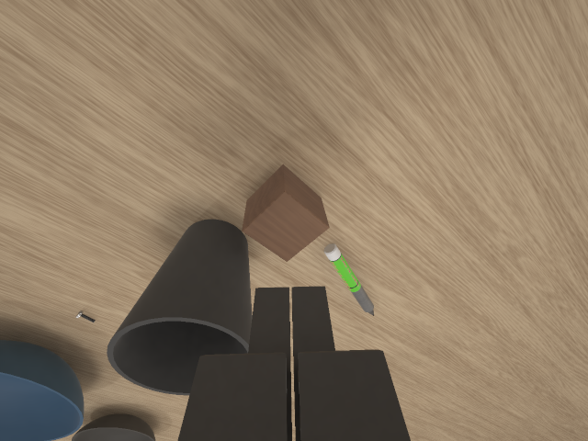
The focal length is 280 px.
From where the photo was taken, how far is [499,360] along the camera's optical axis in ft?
1.251

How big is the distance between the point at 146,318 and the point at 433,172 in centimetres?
21.2

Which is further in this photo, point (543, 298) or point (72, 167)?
point (543, 298)

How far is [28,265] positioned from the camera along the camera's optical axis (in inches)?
9.52

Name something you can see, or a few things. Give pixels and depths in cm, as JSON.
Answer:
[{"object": "marker", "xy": [349, 277], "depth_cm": 25.6}, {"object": "bolt", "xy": [84, 316], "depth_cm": 27.6}, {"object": "cube", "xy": [285, 214], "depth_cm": 17.8}, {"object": "bowl", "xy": [35, 402], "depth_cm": 33.7}, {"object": "cup", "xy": [190, 295], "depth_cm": 14.9}]

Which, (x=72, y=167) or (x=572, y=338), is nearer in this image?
(x=72, y=167)

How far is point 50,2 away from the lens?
0.145 m

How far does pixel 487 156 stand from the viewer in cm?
20.9

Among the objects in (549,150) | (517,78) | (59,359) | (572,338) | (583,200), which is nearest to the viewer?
(517,78)

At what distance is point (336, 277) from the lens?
272 millimetres

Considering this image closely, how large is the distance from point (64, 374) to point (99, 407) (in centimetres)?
15.3

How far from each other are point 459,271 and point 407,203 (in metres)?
0.109

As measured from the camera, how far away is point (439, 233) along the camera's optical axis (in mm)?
248

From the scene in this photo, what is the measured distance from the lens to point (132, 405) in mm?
392

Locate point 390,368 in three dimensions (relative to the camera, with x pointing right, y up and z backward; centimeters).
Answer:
(13.0, -20.1, -37.7)

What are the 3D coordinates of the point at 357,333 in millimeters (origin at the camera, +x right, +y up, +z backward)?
(75, -133, -327)

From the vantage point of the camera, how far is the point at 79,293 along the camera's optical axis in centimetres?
26.4

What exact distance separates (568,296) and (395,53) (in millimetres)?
338
